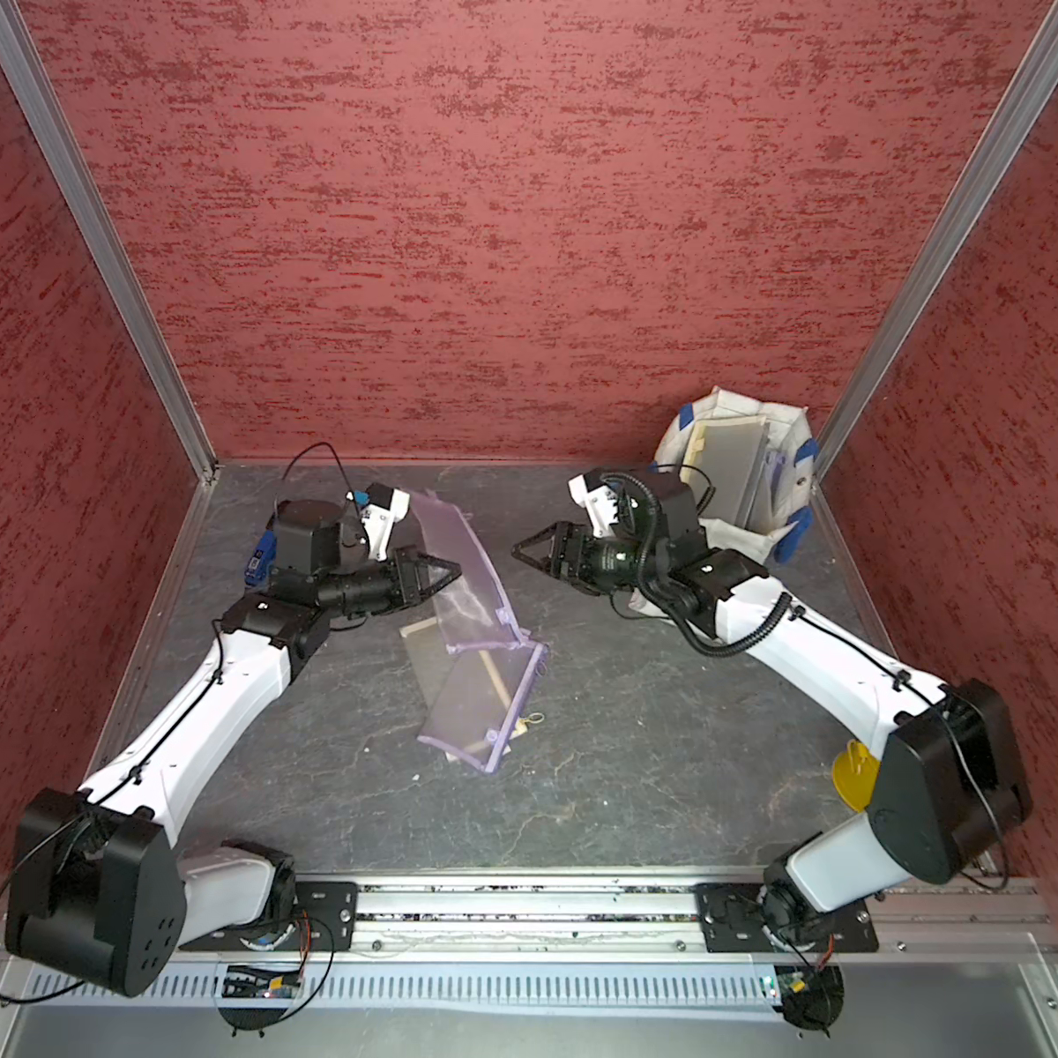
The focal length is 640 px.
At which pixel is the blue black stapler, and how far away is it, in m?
(263, 560), 1.046 m
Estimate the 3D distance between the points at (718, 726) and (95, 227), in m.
1.122
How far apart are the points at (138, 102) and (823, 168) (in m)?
0.883
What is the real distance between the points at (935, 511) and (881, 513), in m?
0.130
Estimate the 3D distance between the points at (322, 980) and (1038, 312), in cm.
114.8
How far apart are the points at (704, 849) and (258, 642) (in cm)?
62.2
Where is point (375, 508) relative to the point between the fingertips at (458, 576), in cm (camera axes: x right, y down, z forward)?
-9.3, -8.0, -4.9
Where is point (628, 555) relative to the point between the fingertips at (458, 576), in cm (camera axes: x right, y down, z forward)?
19.2, -2.8, -5.1
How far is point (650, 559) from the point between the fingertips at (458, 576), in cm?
23.2
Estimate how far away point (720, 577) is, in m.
0.614
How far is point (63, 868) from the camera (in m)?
0.439
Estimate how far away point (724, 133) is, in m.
0.810
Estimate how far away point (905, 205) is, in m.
0.889
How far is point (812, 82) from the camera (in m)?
0.766
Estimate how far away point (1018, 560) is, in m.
0.803
